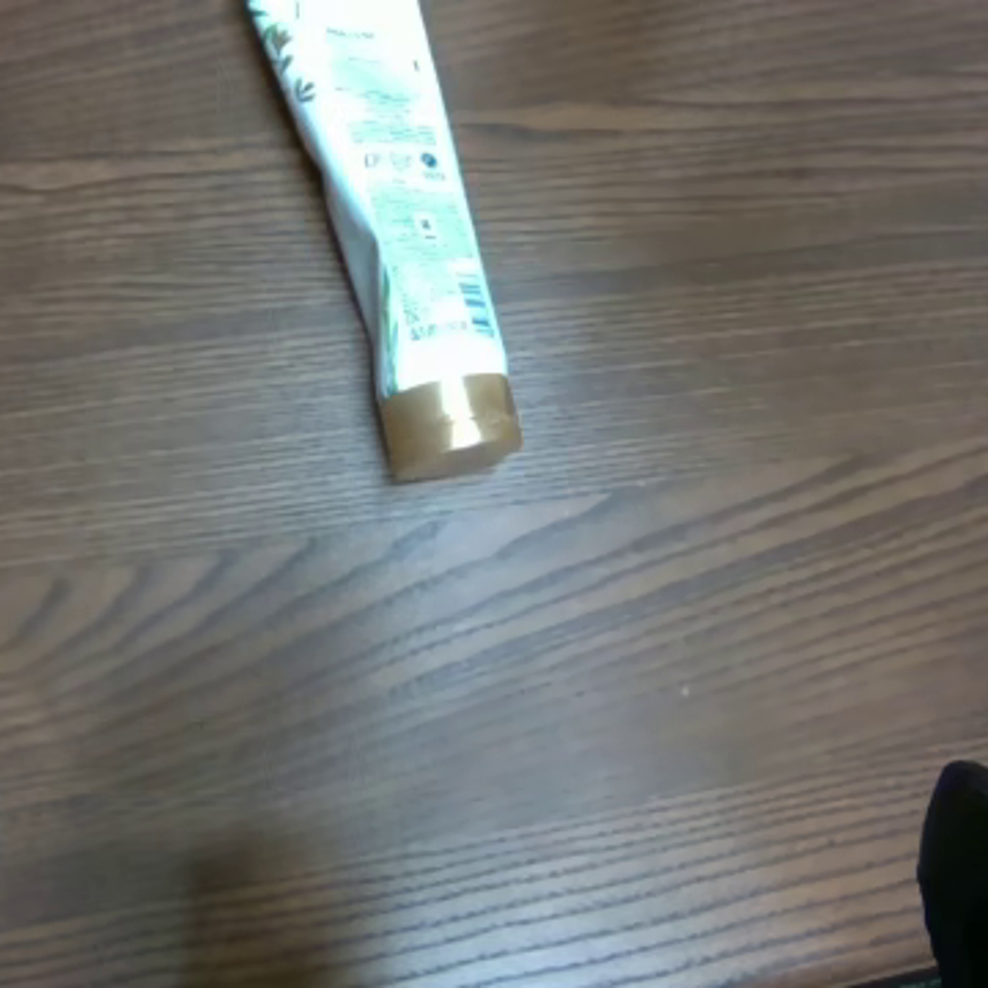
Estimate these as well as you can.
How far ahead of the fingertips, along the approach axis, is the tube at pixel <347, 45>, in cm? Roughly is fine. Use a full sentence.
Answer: The remaining forward travel before the fingers are even with the tube at pixel <347, 45> is 30 centimeters.
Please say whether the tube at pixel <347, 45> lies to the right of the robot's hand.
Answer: no
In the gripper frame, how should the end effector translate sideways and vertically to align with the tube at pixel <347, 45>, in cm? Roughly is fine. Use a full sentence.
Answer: Aligning the claw with the tube at pixel <347, 45> in the gripper frame takes 3 centimeters to the left and 8 centimeters up.
